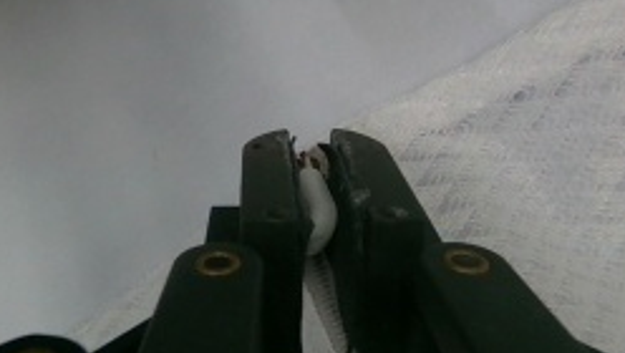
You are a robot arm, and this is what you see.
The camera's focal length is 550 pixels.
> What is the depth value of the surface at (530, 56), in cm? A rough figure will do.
12 cm.
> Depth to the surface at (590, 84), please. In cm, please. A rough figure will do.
11 cm.
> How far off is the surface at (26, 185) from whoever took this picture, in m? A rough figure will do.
0.14 m.
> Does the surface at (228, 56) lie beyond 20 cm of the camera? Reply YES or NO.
NO.
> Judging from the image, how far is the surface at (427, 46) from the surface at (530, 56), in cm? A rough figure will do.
2 cm.
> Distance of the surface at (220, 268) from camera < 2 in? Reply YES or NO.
NO.
